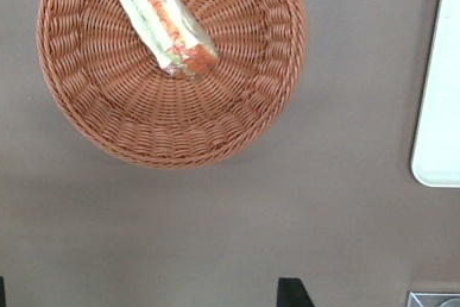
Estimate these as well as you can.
to reach the basket at pixel (93, 101) the gripper should move how much each direction in its frame
Answer in cm.
Answer:
Roughly 8.9 cm to the left, 2.9 cm up and 40.2 cm forward.
Fingertips: closer than 20 cm to the sandwich at pixel (164, 19)? (yes/no)
Answer:
No.
